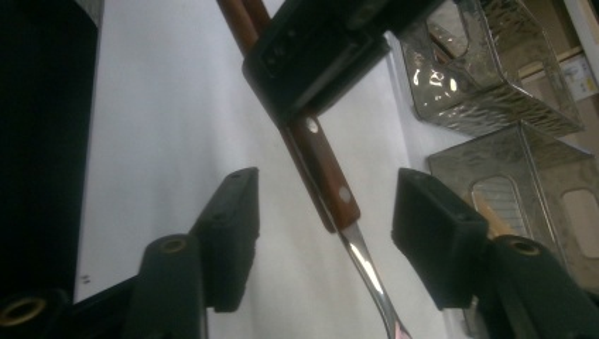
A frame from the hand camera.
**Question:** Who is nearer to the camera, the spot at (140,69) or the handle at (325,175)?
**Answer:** the handle at (325,175)

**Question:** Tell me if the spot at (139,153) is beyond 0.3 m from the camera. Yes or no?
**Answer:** no

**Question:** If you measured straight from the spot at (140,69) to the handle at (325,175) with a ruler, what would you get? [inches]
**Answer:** approximately 4.0 in

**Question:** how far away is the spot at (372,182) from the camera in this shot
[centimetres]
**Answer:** approximately 21.8 cm

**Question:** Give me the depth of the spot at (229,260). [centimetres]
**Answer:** approximately 7.0 cm

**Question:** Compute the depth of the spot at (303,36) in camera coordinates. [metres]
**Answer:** approximately 0.082 m

